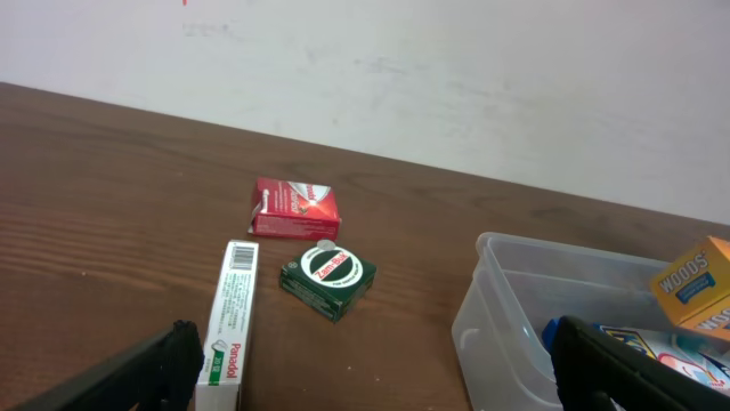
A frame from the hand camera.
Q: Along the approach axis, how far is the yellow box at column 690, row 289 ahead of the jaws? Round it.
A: 6in.
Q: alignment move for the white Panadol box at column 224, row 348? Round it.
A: Adjust 3in to the left and 4in down.
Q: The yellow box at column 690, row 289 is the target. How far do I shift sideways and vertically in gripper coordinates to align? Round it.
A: The gripper should go 10in to the right and 4in down.
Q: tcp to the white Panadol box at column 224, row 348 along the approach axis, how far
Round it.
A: 3in forward.
